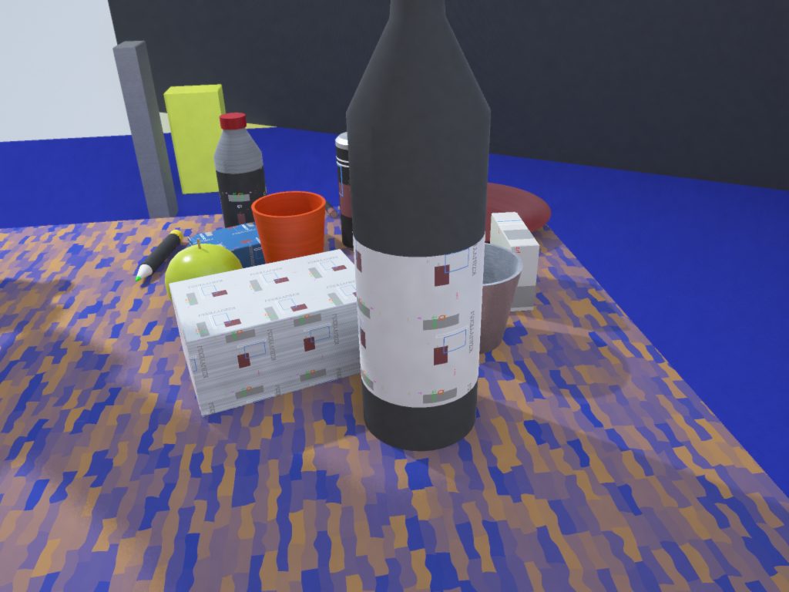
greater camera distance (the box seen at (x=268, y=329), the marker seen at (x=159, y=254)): the marker
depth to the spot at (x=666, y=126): 3667 millimeters
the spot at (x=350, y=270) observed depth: 564 millimeters
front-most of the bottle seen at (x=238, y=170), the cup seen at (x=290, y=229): the cup
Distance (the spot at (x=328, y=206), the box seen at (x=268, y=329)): 412 millimeters
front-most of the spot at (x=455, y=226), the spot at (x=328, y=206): the spot at (x=455, y=226)
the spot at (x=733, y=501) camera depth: 415 millimeters
